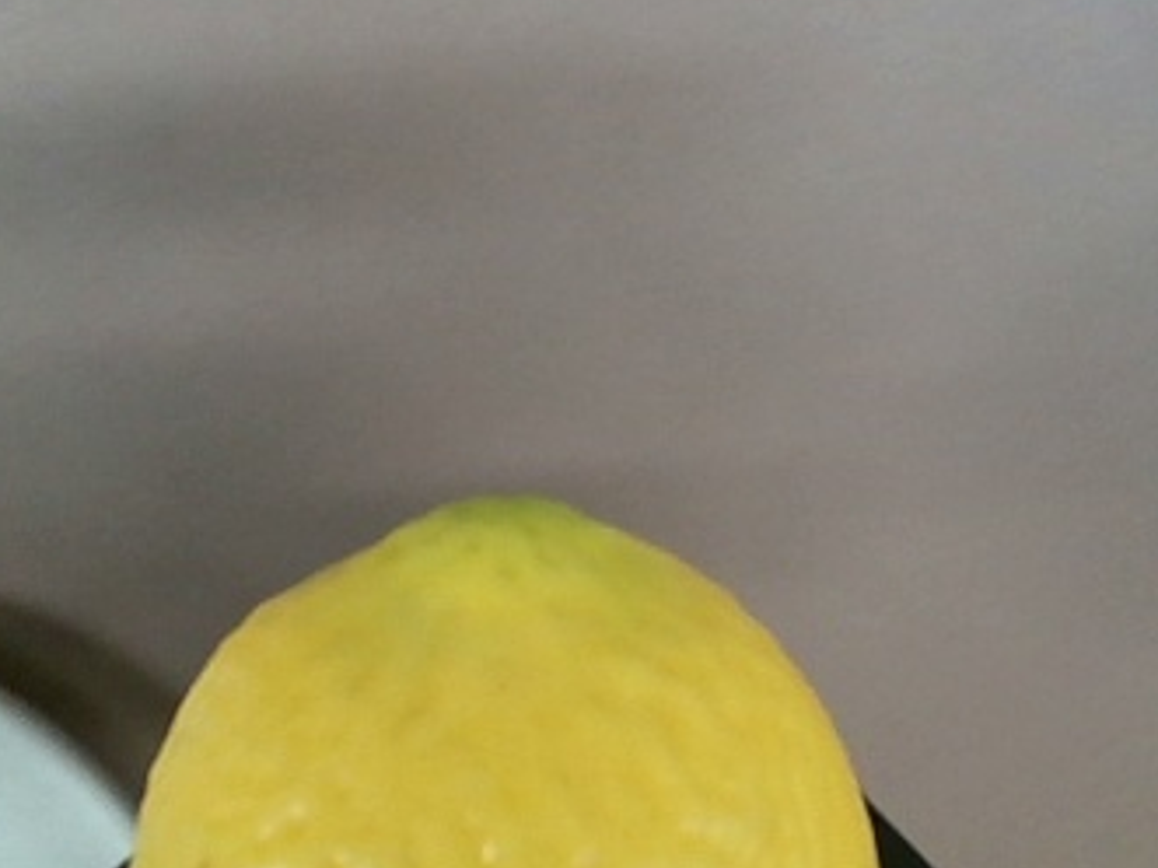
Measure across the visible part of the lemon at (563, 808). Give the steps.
Actual span ≈ 6.1 cm
Endpoints: (145, 808), (862, 808)
Span in the image = 862 − 145 = 717 px
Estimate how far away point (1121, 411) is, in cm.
29.3
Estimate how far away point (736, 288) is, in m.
0.289
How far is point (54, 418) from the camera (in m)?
0.300
